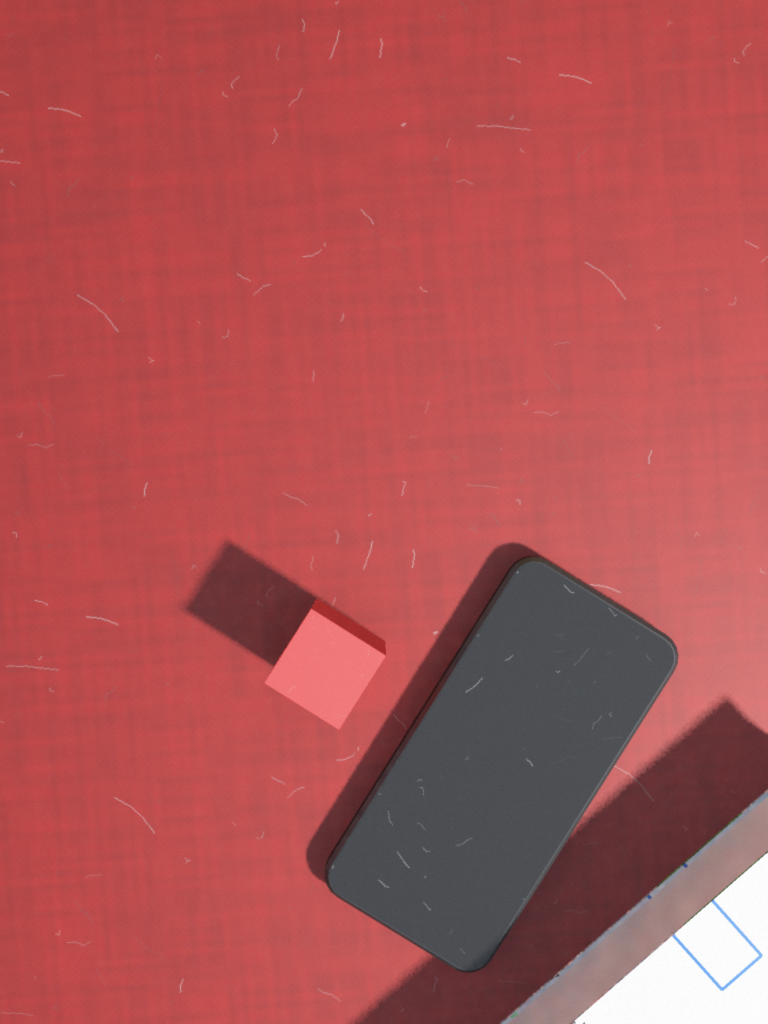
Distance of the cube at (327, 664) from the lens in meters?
0.328 m
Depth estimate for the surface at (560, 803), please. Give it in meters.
0.351 m
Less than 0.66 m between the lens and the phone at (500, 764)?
Yes
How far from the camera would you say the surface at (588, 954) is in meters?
0.359 m
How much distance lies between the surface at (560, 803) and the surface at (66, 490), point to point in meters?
0.210 m
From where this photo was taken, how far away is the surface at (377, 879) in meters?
0.352 m
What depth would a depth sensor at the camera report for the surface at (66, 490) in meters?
0.355 m
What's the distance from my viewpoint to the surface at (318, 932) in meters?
0.361 m
